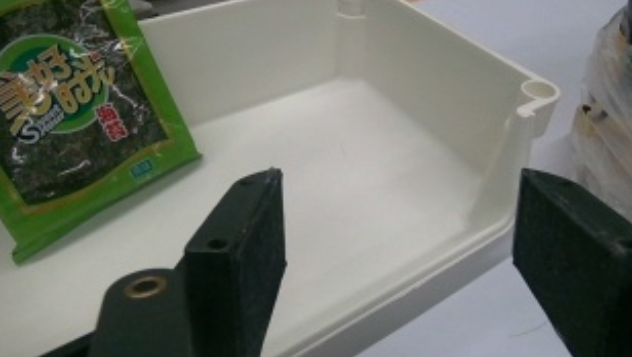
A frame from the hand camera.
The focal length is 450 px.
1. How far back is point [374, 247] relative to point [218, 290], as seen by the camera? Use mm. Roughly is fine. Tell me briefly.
Close to 173mm.
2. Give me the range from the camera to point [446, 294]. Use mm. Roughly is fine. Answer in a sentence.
I'd estimate 223mm.
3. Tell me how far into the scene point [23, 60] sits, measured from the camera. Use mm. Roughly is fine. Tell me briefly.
Looks like 236mm.
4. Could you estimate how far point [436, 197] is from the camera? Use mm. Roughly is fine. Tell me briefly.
271mm.
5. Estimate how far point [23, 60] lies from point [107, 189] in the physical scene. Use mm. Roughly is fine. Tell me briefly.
Just about 78mm.
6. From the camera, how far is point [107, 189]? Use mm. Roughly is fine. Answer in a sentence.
I'd estimate 266mm.
